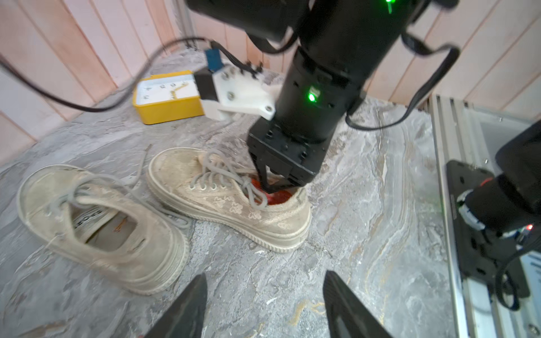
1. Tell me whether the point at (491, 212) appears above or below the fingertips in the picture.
Above
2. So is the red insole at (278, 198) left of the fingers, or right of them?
Right
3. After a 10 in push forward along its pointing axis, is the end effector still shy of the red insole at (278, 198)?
No
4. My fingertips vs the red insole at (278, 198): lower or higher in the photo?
Lower
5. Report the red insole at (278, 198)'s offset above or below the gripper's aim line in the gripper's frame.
Down: 1.6 in
